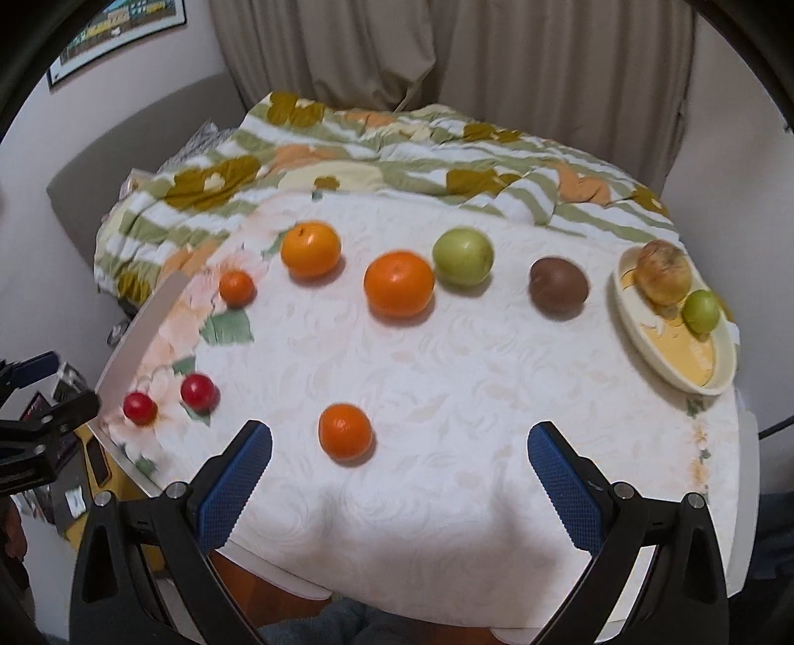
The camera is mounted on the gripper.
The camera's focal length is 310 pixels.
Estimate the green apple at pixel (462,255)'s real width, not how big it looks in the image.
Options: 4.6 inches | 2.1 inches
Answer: 2.1 inches
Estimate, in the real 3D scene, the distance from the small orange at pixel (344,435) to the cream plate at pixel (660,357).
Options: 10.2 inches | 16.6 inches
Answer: 10.2 inches
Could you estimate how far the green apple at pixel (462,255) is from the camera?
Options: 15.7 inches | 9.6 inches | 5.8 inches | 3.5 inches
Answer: 9.6 inches
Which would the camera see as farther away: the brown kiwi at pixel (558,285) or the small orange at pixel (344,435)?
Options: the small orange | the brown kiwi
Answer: the brown kiwi
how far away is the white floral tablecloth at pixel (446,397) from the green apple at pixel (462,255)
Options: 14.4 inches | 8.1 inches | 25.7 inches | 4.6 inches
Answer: 4.6 inches
